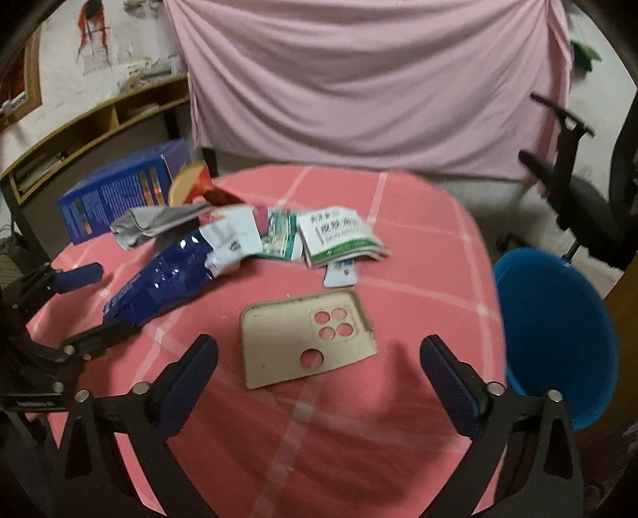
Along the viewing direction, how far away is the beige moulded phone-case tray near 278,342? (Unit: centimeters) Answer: Approximately 13.0 cm.
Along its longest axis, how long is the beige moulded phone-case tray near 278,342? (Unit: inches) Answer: 3.0 in.
